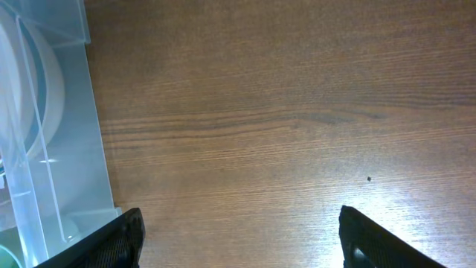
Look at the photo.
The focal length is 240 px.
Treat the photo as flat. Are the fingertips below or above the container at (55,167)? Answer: below
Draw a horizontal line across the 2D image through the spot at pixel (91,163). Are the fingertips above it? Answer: no
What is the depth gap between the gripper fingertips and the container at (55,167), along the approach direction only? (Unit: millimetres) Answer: 183 millimetres
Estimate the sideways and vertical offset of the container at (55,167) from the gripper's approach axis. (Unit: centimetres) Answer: 22.9 centimetres left; 9.4 centimetres down
